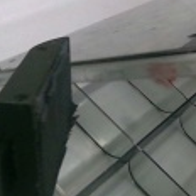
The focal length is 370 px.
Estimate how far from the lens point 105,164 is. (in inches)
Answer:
8.6 in.
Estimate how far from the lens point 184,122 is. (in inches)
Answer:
10.2 in.
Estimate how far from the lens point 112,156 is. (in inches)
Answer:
8.8 in.
